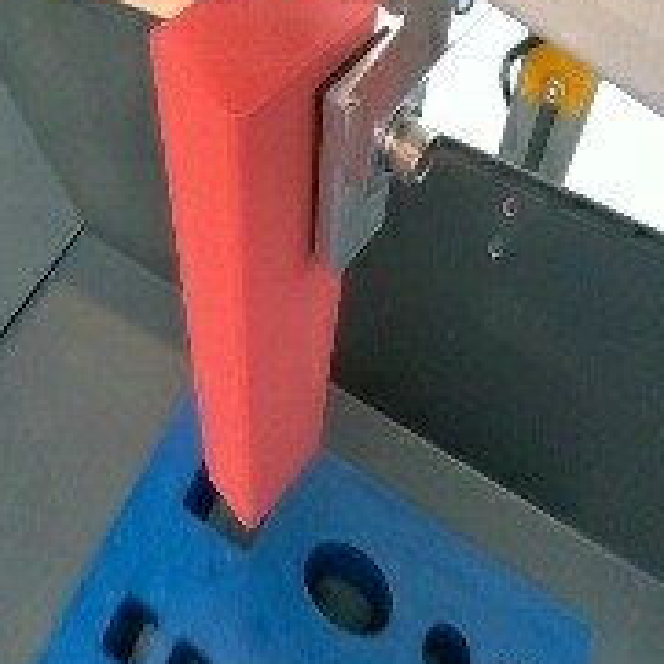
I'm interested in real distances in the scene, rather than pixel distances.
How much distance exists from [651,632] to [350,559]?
173 mm

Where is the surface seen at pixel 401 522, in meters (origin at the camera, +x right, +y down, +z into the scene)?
(0.036, 0.074, 0.308)

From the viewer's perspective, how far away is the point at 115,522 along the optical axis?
29.8cm

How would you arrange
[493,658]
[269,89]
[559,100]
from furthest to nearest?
[559,100] → [493,658] → [269,89]

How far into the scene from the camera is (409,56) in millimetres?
115

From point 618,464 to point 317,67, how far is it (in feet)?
0.943

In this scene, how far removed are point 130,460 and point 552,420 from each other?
25.7cm

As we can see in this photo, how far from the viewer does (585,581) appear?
351 mm

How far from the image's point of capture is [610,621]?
1.125 feet

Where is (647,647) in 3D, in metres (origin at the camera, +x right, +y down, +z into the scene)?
(0.172, 0.130, 0.338)

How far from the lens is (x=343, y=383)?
0.393 m

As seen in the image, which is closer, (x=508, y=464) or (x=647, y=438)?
(x=647, y=438)

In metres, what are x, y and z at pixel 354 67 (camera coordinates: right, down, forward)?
(0.004, -0.040, 0.116)

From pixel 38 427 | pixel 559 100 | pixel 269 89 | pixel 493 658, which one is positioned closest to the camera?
pixel 269 89

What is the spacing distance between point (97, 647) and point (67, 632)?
0.016 m

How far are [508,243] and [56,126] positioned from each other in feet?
1.058

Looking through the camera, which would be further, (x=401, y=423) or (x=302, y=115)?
(x=401, y=423)

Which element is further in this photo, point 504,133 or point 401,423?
point 401,423

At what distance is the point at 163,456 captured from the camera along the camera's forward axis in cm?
31.5

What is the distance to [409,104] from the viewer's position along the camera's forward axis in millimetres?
120

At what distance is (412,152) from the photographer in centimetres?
11.7

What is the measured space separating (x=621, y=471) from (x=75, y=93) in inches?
15.29

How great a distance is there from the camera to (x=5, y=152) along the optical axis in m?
0.406
